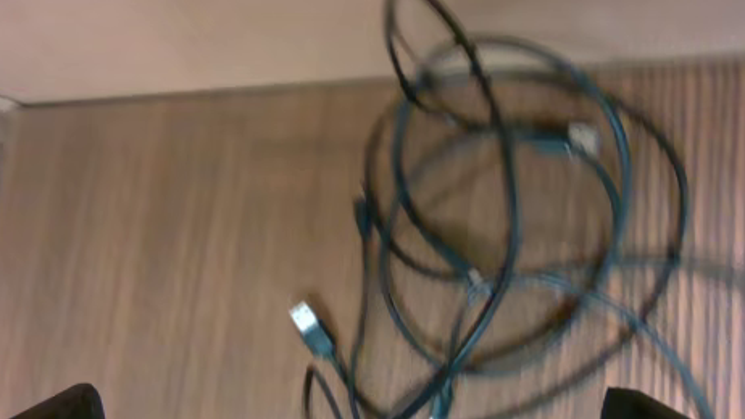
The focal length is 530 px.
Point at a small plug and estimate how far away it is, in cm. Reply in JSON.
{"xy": [316, 336], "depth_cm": 30.5}
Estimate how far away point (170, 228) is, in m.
0.371
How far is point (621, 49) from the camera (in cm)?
24.3
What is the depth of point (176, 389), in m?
0.351
